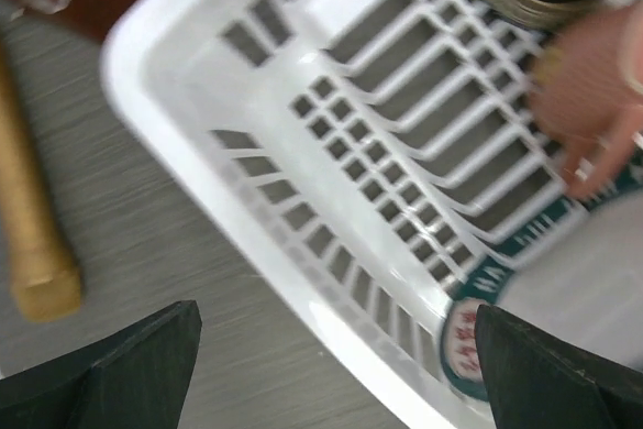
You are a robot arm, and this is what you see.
Counting only the direction the gripper points, the pink glazed ceramic mug seen at (633, 65) is ahead of the jaw tips by 5 in.
Relative to the gripper, the pink glazed ceramic mug seen at (633, 65) is on the right.
